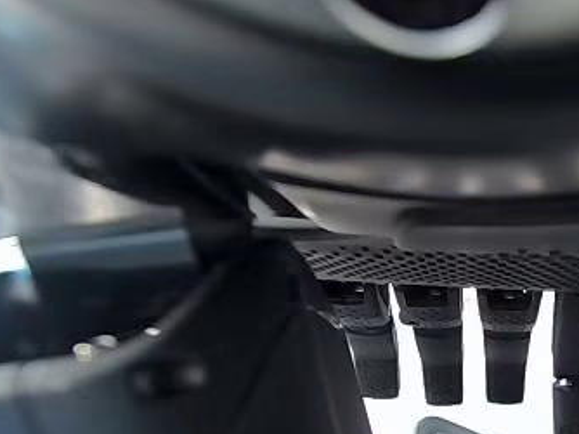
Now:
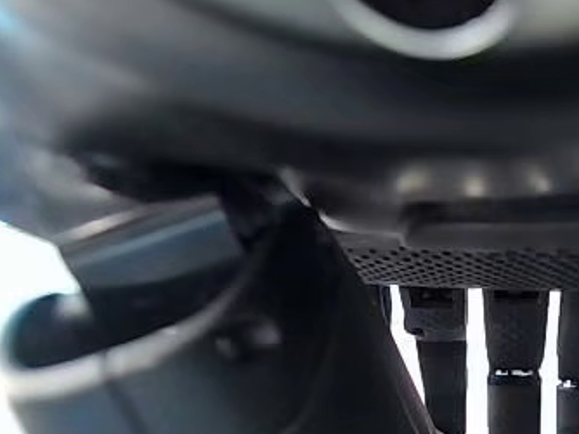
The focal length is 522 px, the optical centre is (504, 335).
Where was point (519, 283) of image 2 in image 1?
on the gripper
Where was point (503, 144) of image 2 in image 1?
on the gripper
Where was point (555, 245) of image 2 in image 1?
on the gripper
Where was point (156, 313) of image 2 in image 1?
on the gripper
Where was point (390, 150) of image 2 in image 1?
on the gripper
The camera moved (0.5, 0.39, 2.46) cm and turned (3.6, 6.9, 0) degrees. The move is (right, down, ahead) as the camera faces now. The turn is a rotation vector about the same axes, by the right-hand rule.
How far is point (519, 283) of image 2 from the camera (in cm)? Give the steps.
Same point in image 1: it moves with the camera, so can't triangulate
Depth by eye ≈ 9.4 cm
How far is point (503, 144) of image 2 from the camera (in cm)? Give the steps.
Same point in image 1: it moves with the camera, so can't triangulate
Depth by eye ≈ 5.1 cm
